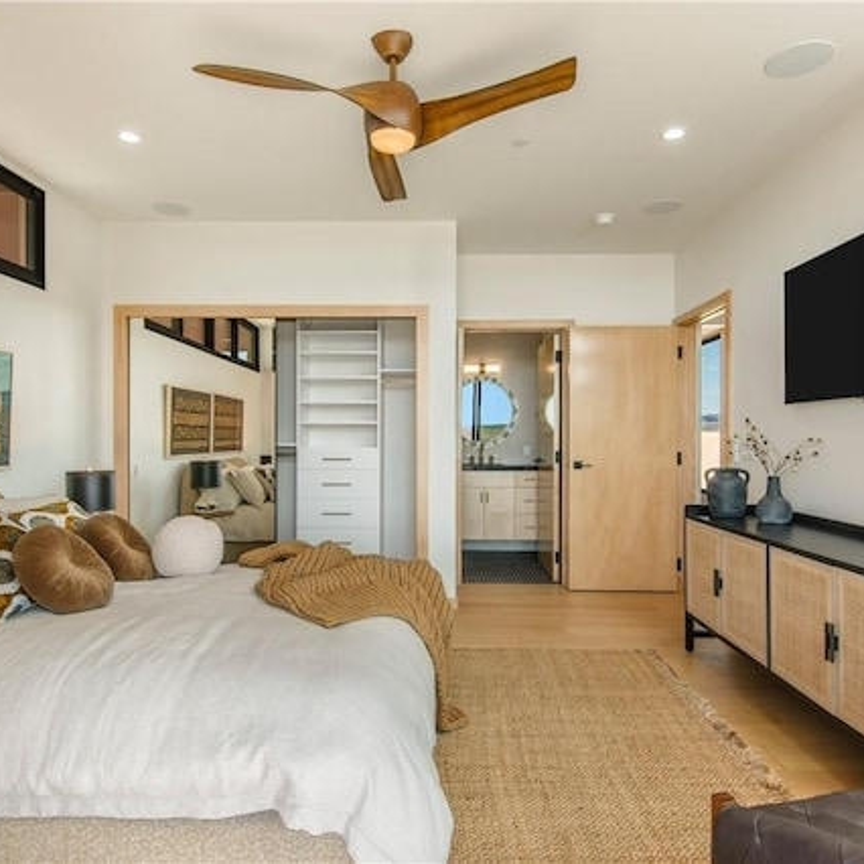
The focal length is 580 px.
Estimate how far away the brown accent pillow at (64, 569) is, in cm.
191.3
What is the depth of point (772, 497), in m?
2.939
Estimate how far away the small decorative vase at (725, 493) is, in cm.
315.2
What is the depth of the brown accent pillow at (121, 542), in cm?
237.2
